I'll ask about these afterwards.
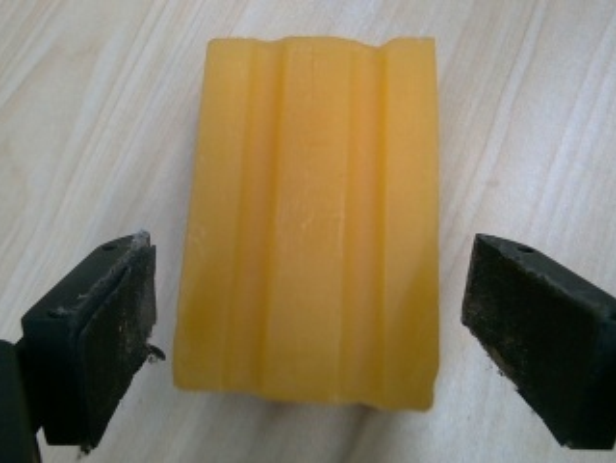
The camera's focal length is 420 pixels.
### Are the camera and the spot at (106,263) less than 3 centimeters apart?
no

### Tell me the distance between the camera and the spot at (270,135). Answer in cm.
12.1

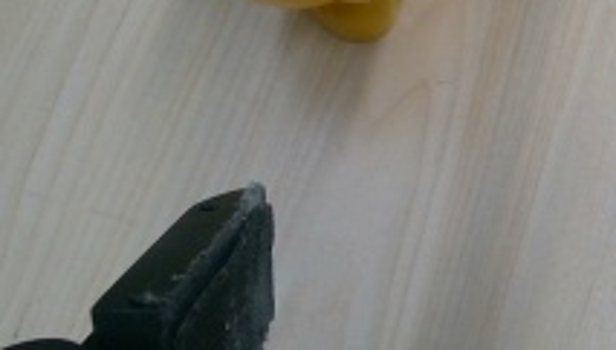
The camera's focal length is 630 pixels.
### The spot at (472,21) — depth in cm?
22.0

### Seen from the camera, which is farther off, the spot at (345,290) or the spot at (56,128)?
spot at (56,128)

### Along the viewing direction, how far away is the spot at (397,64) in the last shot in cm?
22.3

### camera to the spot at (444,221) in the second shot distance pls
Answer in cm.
20.4

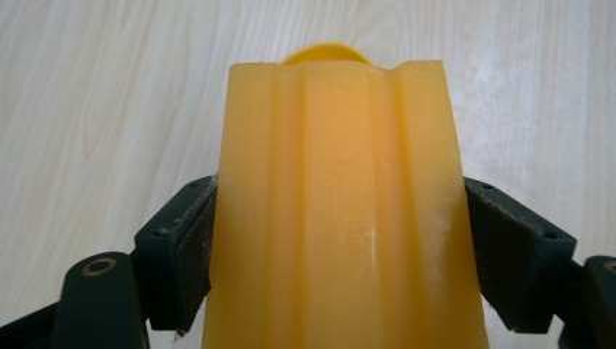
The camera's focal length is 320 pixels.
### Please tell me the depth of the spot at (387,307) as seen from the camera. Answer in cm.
7.6

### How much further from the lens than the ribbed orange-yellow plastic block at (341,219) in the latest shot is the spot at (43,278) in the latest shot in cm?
11.7

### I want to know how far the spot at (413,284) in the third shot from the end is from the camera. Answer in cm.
11.3

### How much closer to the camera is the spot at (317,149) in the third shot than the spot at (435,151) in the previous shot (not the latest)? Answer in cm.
12.7

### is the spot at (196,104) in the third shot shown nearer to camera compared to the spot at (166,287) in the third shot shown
no

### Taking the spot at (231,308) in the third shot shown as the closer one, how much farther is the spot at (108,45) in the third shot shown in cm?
14.6

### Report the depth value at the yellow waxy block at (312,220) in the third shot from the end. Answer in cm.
11.6

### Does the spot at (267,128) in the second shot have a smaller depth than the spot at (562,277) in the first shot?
no

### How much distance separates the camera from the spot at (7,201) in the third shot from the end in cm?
15.1

